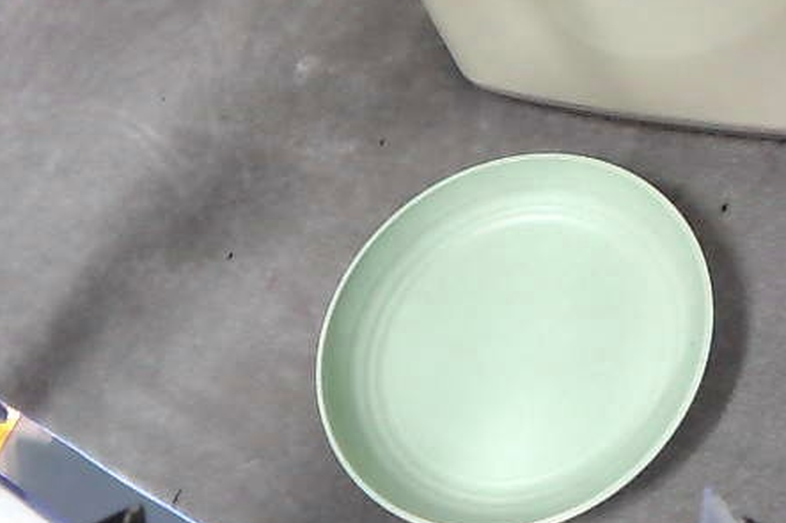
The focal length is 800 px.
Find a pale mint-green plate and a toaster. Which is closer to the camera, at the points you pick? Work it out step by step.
Pale mint-green plate: at (517, 332), depth ≈ 40.2 cm
Toaster: at (785, 43), depth ≈ 31.9 cm
Depths: 31.9 < 40.2
Answer: toaster
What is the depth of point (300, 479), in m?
0.427
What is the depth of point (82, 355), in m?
0.536
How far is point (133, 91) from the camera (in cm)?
63.1
